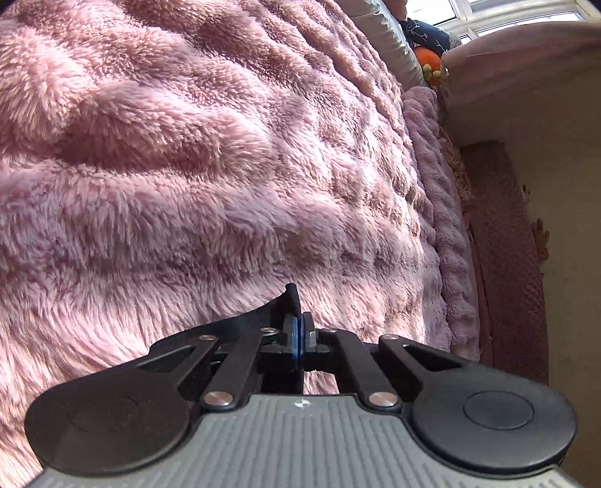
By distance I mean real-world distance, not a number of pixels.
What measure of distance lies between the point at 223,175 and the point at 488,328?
1.805 meters

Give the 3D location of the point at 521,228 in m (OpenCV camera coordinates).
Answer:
(1.510, -0.139, 1.464)

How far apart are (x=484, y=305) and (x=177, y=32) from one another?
71.95 inches

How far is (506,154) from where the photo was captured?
156.7 centimetres

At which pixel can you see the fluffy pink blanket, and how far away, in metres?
[206, 169], 0.136 metres

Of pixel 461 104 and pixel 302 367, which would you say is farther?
pixel 461 104

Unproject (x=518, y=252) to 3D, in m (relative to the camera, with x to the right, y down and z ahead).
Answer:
(1.459, 0.026, 1.451)

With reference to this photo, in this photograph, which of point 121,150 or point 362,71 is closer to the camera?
point 121,150

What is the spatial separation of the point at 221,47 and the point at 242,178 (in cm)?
11.2

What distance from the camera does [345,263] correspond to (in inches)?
8.46

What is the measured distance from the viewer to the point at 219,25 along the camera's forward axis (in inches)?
6.46

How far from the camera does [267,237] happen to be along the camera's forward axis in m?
0.157

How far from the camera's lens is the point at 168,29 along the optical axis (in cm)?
12.4

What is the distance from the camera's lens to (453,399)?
53 mm

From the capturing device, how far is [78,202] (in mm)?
81

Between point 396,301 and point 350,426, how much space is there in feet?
0.825

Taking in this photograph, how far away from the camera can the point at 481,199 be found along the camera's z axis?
1.615 meters

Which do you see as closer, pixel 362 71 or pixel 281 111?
pixel 281 111
